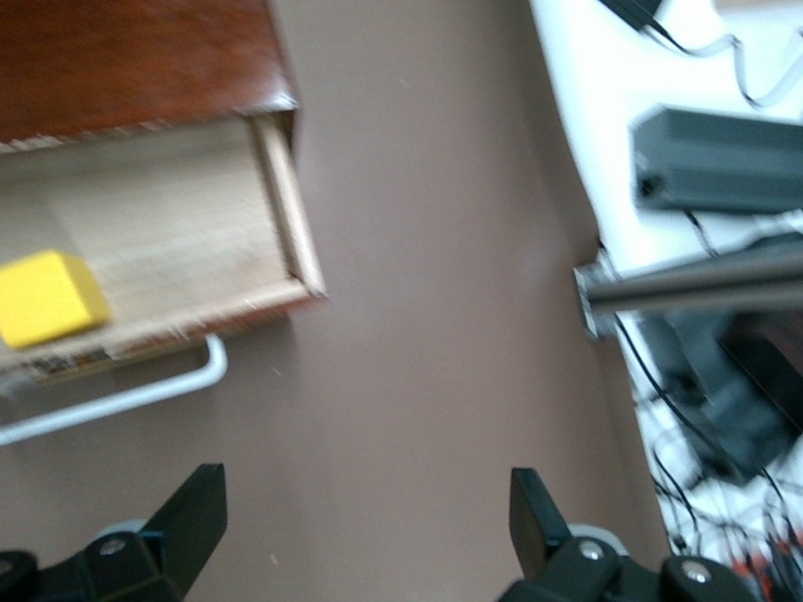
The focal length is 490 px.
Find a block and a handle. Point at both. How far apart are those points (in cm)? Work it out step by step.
Block: pixel (48, 300), depth ~ 30.8 cm
Handle: pixel (127, 399), depth ~ 33.6 cm
Difference in the image plane ~ 7.7 cm
Depth difference = 33.6 - 30.8 = 2.8 cm
Distance = sqrt(difference in the image plane**2 + depth difference**2) = sqrt(7.7**2 + 2.8**2) = 8.2 cm
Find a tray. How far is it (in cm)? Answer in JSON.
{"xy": [176, 226], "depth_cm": 36.9}
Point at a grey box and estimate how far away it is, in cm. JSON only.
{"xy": [715, 157], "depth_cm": 56.8}
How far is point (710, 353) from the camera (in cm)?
56.6
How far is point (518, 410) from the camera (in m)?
0.56
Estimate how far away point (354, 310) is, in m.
0.52
